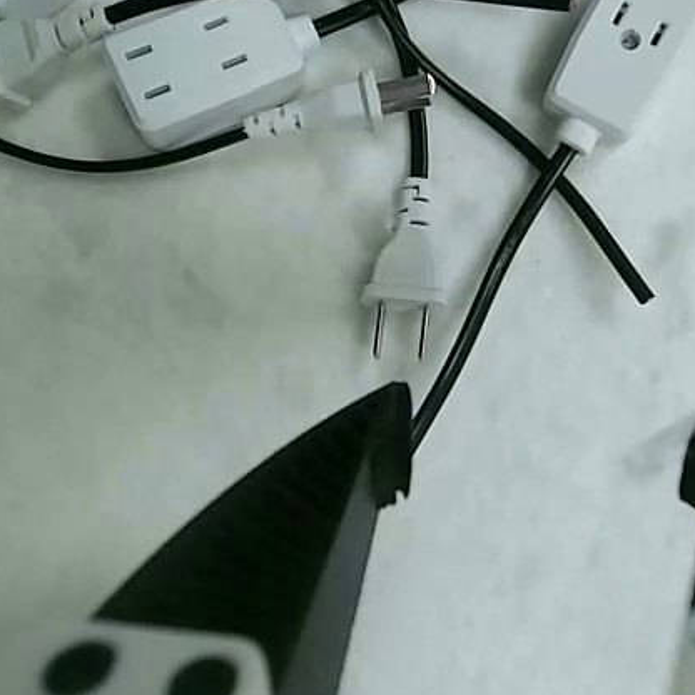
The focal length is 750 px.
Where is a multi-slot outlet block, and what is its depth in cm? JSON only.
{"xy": [206, 65], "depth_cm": 20.1}
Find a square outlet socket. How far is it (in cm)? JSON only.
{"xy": [623, 25], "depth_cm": 20.7}
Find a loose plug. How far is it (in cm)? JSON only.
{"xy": [406, 269], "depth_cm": 21.4}
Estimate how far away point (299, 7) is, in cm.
22.3
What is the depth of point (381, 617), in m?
0.207
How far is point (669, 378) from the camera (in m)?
0.218
